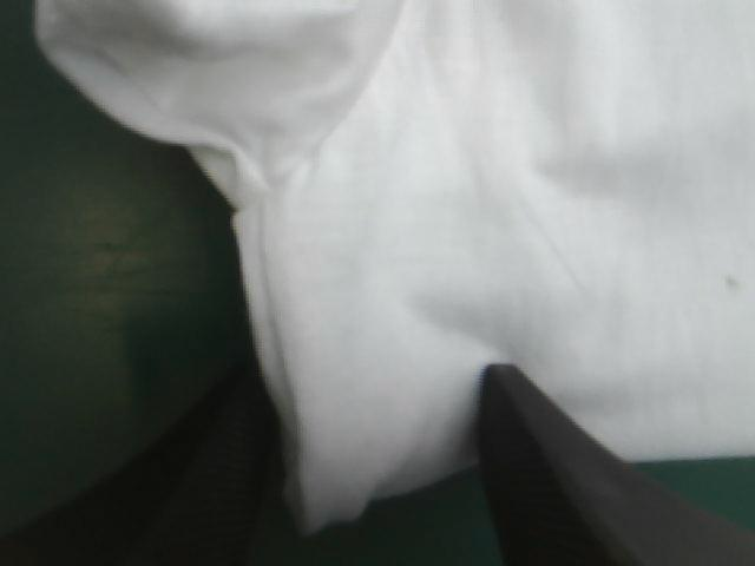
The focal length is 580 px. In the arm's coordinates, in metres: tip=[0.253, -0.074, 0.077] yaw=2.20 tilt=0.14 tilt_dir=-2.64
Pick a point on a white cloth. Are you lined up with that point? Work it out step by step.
White cloth: at (470, 183)
Going straight down, the gripper lands at: (380, 407)
Gap right in the picture: about 0.018 m
Gap up in the picture: about 0.046 m
Picture right, in the arm's axes = (cos(yaw), sin(yaw)) = (cos(2.20), sin(2.20)) = (-0.589, 0.808)
Picture up, in the arm's axes = (-sin(yaw), cos(yaw)) = (-0.808, -0.589)
Move = gap right * picture right + gap up * picture up = 0.018 * (-0.589, 0.808) + 0.046 * (-0.808, -0.589) = (-0.048, -0.013) m
Target = tip + move = (0.253, -0.074) + (-0.048, -0.013) = (0.205, -0.087) m
Length of the move = sqrt((-0.048)^2 + (-0.013)^2) = 0.050 m
Lined up (within 0.02 m)? 0.050 >= 0.02, so no
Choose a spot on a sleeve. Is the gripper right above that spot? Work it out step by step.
Sleeve: at (244, 81)
Going straight down, the gripper lands at: (380, 407)
Gap right in the picture: about -0.019 m
Gap up in the picture: about 0.064 m
Picture right, in the arm's axes = (cos(yaw), sin(yaw)) = (cos(2.20), sin(2.20)) = (-0.589, 0.808)
Picture up, in the arm's axes = (-sin(yaw), cos(yaw)) = (-0.808, -0.589)
Move = gap right * picture right + gap up * picture up = -0.019 * (-0.589, 0.808) + 0.064 * (-0.808, -0.589) = (-0.041, -0.053) m
Target = tip + move = (0.253, -0.074) + (-0.041, -0.053) = (0.212, -0.127) m
Length of the move = sqrt((-0.041)^2 + (-0.053)^2) = 0.067 m
Lined up (within 0.02 m)? 0.067 >= 0.02, so no
